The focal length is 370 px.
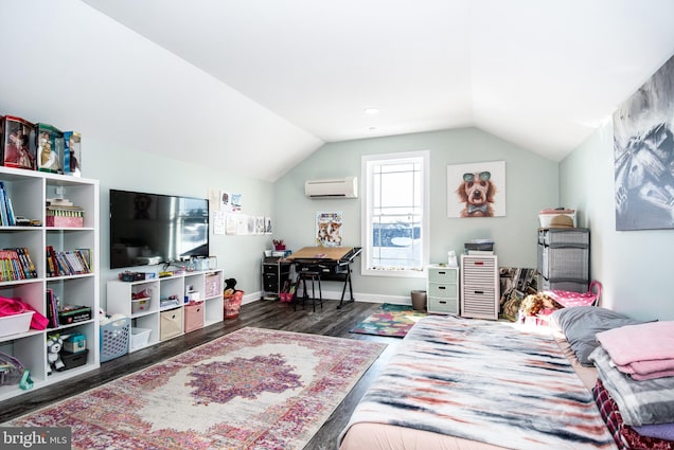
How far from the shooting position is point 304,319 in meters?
4.84

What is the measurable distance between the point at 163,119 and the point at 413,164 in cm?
364

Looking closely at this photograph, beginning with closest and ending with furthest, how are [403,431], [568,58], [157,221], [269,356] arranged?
[403,431]
[568,58]
[269,356]
[157,221]

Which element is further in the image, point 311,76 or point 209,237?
point 209,237

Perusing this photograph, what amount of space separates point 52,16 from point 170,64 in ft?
2.90

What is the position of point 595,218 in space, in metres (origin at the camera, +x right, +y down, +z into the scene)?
(2.37, -0.06, 3.39)

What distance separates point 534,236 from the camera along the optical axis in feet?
16.7

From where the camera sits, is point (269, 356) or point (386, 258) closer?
point (269, 356)

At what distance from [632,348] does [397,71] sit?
2822 mm

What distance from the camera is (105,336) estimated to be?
3297 mm

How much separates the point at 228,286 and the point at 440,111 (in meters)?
3.76

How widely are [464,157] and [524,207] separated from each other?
1.08 metres

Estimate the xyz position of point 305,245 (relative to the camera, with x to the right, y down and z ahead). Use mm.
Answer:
(-541, 348, 6371)

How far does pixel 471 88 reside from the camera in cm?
385

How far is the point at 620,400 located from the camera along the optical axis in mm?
1316

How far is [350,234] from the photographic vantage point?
609 cm

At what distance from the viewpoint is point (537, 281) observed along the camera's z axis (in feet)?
16.0

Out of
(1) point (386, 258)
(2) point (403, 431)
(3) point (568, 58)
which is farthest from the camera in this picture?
(1) point (386, 258)

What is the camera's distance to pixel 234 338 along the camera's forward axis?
397cm

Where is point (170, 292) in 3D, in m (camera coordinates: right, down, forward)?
(-1.94, 0.79, 4.29)

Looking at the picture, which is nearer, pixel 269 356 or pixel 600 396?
pixel 600 396

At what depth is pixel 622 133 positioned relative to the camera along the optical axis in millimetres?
2602

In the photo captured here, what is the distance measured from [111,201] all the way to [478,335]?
3521 mm
